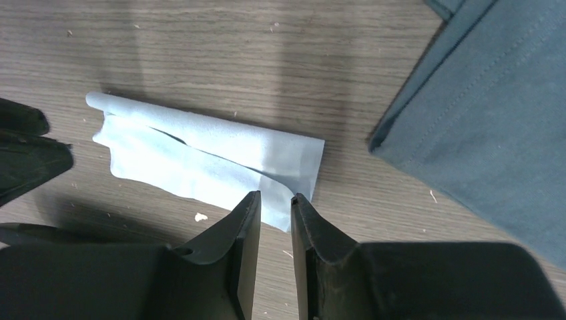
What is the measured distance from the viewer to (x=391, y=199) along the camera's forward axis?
0.152m

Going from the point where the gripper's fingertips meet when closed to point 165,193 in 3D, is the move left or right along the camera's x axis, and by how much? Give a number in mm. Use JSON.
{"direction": "left", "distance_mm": 74}

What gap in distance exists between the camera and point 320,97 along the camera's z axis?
138 mm

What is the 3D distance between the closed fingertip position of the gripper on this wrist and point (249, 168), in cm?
2.5

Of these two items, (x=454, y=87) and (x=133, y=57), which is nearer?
(x=454, y=87)

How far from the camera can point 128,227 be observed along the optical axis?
0.732ft

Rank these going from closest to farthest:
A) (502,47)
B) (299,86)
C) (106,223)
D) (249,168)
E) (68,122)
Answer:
(502,47) < (299,86) < (249,168) < (68,122) < (106,223)

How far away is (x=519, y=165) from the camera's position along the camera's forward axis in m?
0.123

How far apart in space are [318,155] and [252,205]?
0.045 metres

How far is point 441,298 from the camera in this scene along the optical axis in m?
0.030

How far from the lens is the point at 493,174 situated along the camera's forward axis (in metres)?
0.128

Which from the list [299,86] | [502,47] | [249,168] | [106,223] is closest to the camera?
[502,47]

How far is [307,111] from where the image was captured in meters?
0.142

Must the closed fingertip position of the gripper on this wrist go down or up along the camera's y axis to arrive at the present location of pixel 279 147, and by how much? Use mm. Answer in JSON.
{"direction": "up", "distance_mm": 26}

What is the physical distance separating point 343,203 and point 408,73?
0.075 metres

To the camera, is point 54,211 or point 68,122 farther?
point 54,211

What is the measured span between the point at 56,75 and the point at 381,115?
189 mm

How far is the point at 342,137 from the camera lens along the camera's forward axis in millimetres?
144

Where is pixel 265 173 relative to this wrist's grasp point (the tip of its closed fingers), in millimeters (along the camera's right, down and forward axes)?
(-5, -13, 11)

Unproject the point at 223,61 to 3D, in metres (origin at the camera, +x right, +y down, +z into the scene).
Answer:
(-0.027, -0.051, 0.142)

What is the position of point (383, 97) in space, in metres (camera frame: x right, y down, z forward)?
(0.047, -0.030, 0.130)

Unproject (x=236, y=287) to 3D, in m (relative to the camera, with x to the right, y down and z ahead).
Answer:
(-0.011, 0.030, 0.071)

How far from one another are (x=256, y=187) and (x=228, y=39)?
0.079 metres

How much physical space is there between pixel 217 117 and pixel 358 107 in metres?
0.074

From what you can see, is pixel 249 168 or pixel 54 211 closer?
pixel 249 168

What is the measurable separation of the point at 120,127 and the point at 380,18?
5.86 inches

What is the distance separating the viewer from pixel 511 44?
0.338 feet
